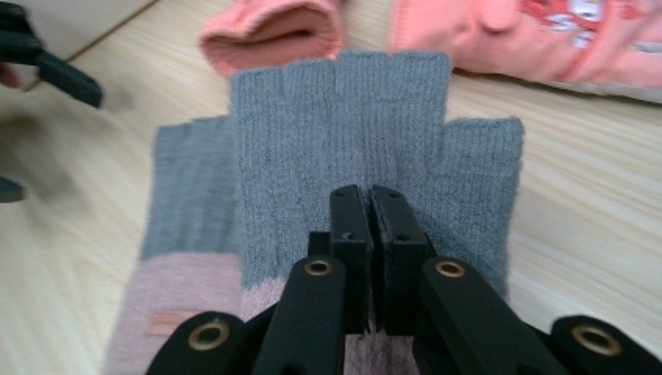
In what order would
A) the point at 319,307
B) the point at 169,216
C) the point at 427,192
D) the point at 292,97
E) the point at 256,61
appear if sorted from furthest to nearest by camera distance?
the point at 256,61
the point at 169,216
the point at 292,97
the point at 427,192
the point at 319,307

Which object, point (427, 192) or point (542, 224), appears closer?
point (427, 192)

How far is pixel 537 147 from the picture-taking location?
186 mm

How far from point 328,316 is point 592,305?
145 mm

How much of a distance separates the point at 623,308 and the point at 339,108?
0.477ft

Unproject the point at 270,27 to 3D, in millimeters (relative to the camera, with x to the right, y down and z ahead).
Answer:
(-37, -100, 212)

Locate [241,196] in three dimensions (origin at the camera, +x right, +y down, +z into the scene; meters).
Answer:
(-0.032, 0.003, 0.123)

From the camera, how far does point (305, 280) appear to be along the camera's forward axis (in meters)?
0.066

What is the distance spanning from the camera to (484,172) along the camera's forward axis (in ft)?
0.377

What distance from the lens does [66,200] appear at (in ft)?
0.738

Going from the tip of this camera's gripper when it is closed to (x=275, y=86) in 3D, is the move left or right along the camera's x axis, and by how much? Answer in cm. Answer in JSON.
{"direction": "left", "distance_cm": 3.1}

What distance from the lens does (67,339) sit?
0.176 m

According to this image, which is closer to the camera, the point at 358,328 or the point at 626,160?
the point at 358,328

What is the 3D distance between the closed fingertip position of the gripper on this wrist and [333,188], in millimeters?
12

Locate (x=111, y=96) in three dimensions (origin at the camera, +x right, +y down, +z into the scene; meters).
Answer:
(-0.178, -0.074, 0.274)

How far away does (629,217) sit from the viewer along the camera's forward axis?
0.523 feet

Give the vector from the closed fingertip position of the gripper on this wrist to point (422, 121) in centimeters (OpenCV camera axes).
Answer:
(2.4, -3.0, 1.0)

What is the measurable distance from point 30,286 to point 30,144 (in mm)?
126

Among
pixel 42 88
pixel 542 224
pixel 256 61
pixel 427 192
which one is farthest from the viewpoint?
pixel 42 88

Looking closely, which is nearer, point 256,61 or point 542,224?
point 542,224

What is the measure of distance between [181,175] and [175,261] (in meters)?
0.055

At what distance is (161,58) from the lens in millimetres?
286

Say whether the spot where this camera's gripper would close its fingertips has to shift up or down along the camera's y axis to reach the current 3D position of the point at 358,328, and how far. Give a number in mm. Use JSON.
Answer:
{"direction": "down", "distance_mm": 24}

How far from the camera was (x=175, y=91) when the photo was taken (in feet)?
0.859

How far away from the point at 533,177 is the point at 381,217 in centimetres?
13.1

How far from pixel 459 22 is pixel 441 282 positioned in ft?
0.576

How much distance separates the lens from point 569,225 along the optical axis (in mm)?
163
